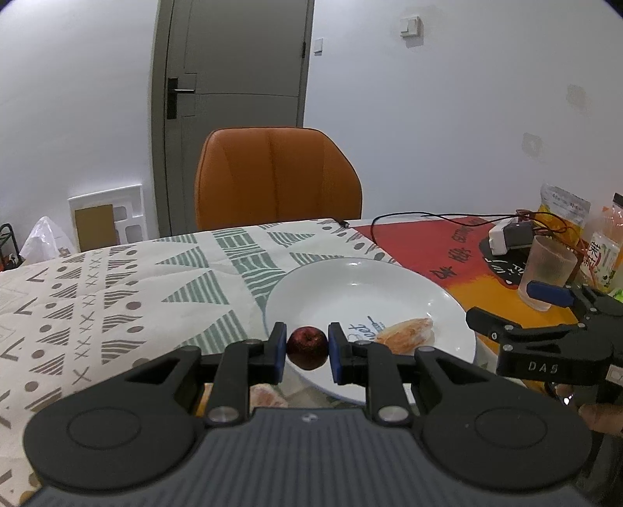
[request] How much distance separates the camera from the spot at [95, 243] in centimetres? A rough figure will do.
[reply] 131 cm
[request] Quick sanity check: the spot at [440, 142] more than 40 cm out from the camera?
[reply] Yes
[request] Do you think the spot at [225, 291] or the spot at [133, 362] is closer to the camera?
[reply] The spot at [133, 362]
